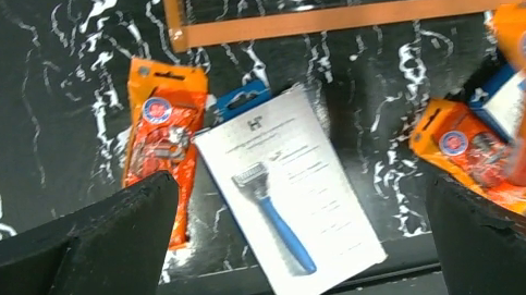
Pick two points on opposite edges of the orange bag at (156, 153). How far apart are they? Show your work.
Physical span ~ 6.2 cm
Edge pixels: (127, 149), (195, 159)
Span in pixels = sqrt((195 - 127)**2 + (159 - 149)**2) = 69 px
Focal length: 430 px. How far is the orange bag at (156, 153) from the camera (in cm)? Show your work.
Depth = focal length * physical span / span in pixels = 430 * 6.2 / 69 = 38.6 cm
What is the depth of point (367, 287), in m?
0.445
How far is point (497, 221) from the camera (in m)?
0.100
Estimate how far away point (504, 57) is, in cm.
46.2
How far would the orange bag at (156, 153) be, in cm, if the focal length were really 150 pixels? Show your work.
Depth = focal length * physical span / span in pixels = 150 * 6.2 / 69 = 13.5 cm
